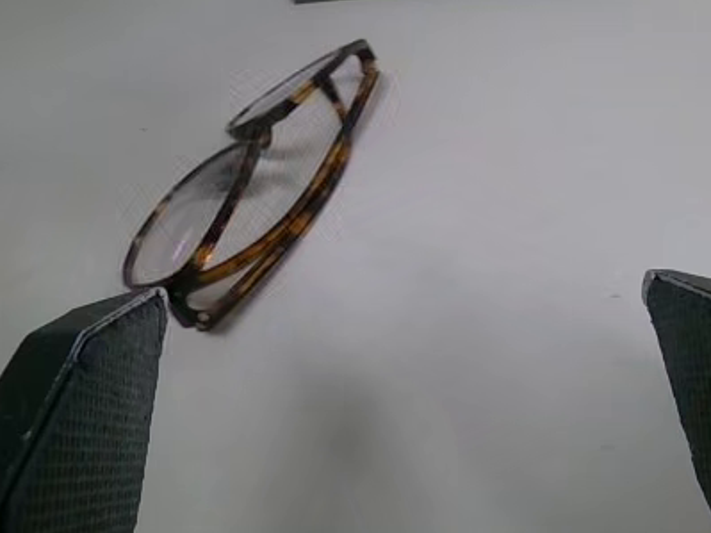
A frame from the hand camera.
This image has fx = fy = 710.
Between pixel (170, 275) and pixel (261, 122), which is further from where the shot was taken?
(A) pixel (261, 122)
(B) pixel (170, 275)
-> (A) pixel (261, 122)
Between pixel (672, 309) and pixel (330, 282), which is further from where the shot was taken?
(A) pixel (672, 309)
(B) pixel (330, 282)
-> (B) pixel (330, 282)
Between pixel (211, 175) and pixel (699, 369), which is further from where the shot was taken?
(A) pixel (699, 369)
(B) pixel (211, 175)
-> (B) pixel (211, 175)
